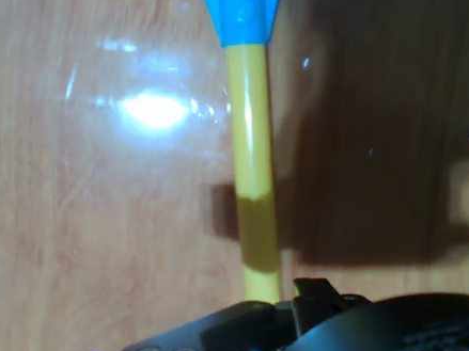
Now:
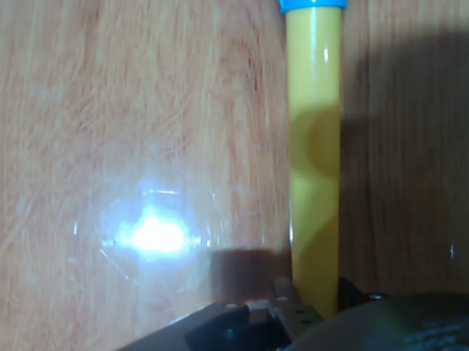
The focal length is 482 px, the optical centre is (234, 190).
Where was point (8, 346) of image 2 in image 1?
[68, 295]
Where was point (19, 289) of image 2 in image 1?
[80, 245]
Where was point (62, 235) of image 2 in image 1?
[124, 197]
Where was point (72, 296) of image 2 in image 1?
[132, 255]
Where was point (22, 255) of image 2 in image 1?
[84, 213]
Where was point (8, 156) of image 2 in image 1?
[69, 111]
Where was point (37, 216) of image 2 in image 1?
[100, 176]
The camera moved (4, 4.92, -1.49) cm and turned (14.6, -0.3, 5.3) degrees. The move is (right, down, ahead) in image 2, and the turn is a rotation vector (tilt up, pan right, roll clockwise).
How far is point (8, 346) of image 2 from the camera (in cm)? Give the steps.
In image 1: (68, 295)
Lens distortion: small
With the camera's turn undone = (68, 295) rotated by (-14.6, 0.3, -5.3) degrees = (72, 451)
Parallax in y = 451 - 346 = 105 px
Pixels from centre = 451 - 190 = 261 px
Depth = (focal length * move down - pixels from centre * move ahead) / parallax = (482 * 4.92 - 261 * (-1.49)) / 105 = (2371.44 - (-388.89)) / 105 = 2760.33 / 105 = 26.3 cm
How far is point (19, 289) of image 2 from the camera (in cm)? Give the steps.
In image 1: (80, 245)
Lens distortion: small
With the camera's turn undone = (80, 245) rotated by (-14.6, 0.3, -5.3) degrees = (84, 391)
Parallax in y = 391 - 289 = 102 px
Pixels from centre = 391 - 190 = 201 px
Depth = (focal length * move down - pixels from centre * move ahead) / parallax = (482 * 4.92 - 201 * (-1.49)) / 102 = (2371.44 - (-299.49)) / 102 = 2670.93 / 102 = 26.2 cm
